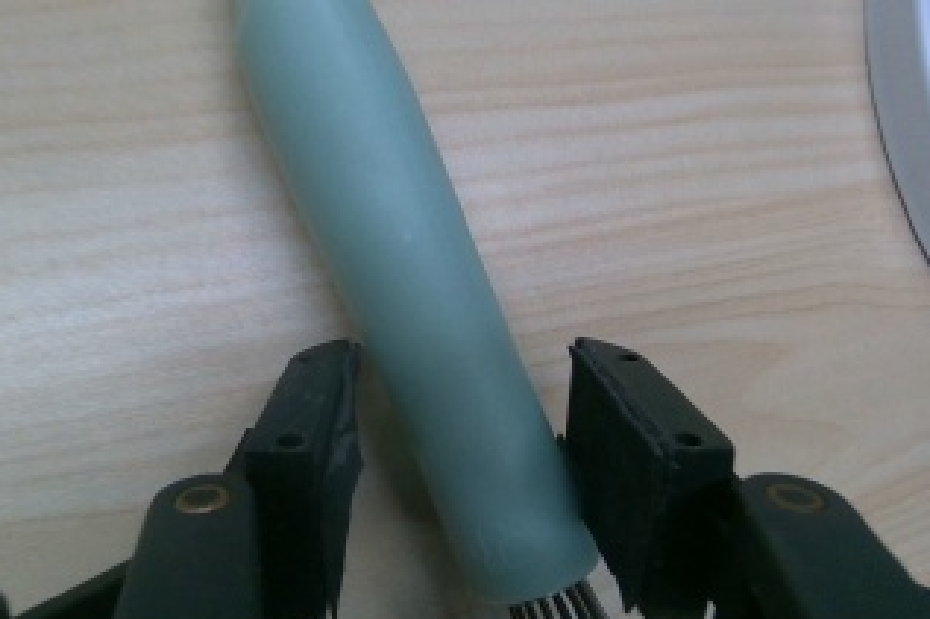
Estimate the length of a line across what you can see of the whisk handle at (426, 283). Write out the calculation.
Real span: about 1.9 cm
Edges: (353, 315), (480, 260)
Span in pixels = sqrt((480 - 353)^2 + (315 - 260)^2) = 138 px
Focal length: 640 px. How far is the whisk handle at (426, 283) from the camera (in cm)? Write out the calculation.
Depth = focal length * real span / span in pixels = 640 * 1.9 / 138 = 8.8 cm
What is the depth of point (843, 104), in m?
0.146
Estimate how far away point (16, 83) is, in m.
0.105
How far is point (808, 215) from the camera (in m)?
0.141
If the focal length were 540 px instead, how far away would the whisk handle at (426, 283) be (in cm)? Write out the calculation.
Depth = focal length * real span / span in pixels = 540 * 1.9 / 138 = 7.4 cm
